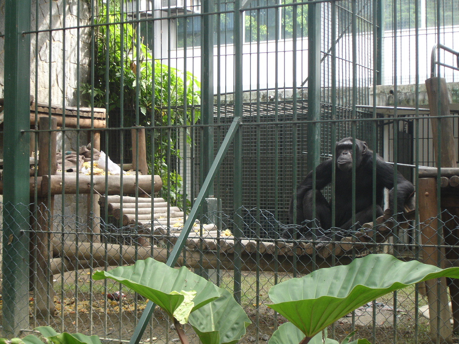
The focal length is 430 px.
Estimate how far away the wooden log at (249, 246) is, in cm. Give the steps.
Opposite edges: (241, 243), (256, 243)
Actual span ≈ 12.5 cm
Span in the image = 256 - 241 = 15 px
Depth = focal length * actual span / span in the image = 430 * 12.5 / 15 = 358.3 cm
